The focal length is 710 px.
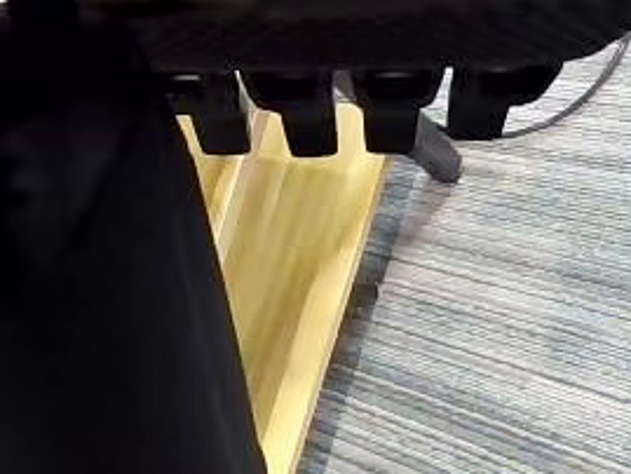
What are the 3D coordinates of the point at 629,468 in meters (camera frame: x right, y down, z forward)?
(0.237, 0.175, 0.530)

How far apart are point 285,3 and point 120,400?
3.4cm

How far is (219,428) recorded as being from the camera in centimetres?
6.2

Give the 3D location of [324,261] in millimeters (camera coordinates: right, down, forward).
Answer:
(7, 21, 568)

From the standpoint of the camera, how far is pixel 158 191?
0.06 metres

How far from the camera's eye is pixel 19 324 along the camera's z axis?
1.93 inches

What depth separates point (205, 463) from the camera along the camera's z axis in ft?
0.20

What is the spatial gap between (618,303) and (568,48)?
0.54 m

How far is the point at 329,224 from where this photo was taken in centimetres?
56.6

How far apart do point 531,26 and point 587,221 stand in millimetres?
555

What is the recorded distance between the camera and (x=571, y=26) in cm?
6.4

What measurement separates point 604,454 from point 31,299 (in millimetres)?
570

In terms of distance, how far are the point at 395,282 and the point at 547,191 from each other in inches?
6.08

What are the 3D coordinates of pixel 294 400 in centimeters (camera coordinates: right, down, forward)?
(-1.7, 13.1, 56.0)

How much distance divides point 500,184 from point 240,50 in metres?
0.58

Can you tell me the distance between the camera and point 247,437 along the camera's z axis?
6.9 centimetres

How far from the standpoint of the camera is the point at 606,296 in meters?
0.56

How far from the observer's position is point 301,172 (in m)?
0.56
